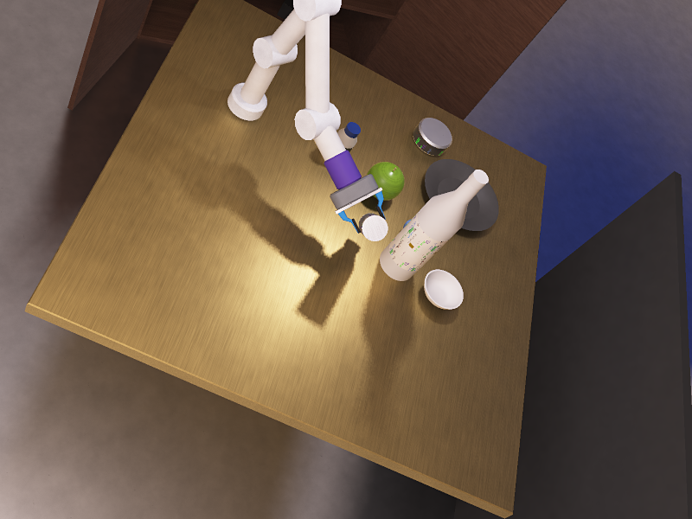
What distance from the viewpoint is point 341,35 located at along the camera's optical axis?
300.3 centimetres

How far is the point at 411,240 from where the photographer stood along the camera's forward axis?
1573 mm

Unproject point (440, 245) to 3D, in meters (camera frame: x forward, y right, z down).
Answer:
(1.565, 0.173, -0.026)

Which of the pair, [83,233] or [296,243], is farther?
[296,243]

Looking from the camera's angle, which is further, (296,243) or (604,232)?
(604,232)

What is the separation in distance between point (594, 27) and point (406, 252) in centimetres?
267.3

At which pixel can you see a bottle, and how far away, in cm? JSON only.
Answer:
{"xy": [373, 227], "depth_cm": 149.8}

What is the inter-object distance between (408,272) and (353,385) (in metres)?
0.265

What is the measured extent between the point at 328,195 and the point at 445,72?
116.5 cm

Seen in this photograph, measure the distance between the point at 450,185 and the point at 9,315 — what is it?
105.3cm

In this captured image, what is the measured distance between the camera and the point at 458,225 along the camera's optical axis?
152.2cm

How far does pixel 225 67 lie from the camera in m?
1.747

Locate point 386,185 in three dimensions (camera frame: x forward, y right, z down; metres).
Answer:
(1.694, 0.080, -0.146)

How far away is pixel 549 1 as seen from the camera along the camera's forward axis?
2.379 metres

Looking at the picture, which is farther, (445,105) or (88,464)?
(445,105)

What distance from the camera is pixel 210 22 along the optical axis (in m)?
1.795

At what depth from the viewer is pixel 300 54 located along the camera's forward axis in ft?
6.134

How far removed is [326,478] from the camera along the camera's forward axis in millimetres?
2124
